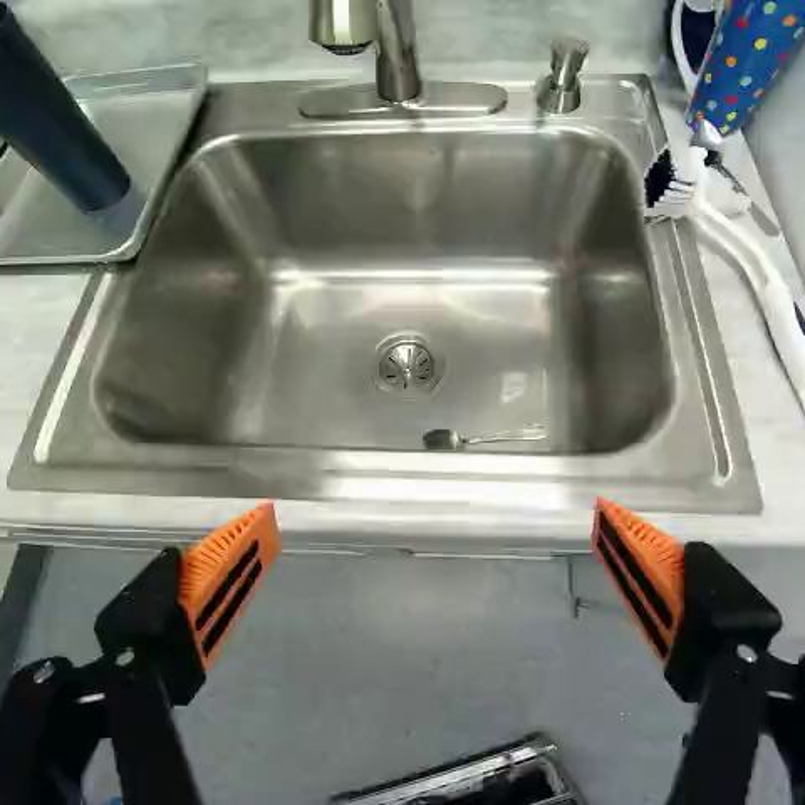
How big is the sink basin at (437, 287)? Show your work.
Real size ≈ 61.1 cm
Edge pixels: (99, 277), (705, 295)
Size in the image = √((705 - 99)² + (295 - 277)²) = 606 px
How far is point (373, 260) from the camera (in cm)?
64.8
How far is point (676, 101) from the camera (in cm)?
48.2
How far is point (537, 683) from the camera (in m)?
1.010
